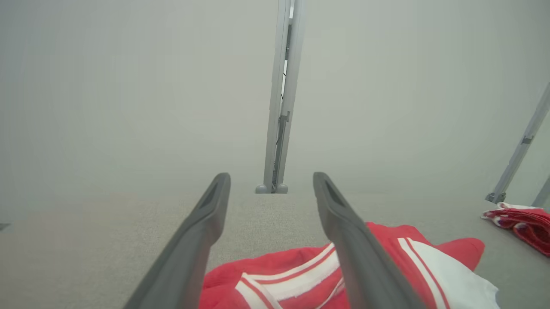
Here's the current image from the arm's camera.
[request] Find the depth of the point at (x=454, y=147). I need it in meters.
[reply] About 0.770 meters
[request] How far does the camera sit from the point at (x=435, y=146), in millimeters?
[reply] About 759 millimeters
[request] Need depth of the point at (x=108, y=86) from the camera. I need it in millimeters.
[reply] About 551 millimeters
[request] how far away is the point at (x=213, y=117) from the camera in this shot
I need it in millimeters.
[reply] About 622 millimeters
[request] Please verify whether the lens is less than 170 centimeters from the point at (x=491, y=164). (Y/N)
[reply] Y
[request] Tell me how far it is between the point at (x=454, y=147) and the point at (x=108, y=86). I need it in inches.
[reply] About 45.3 inches
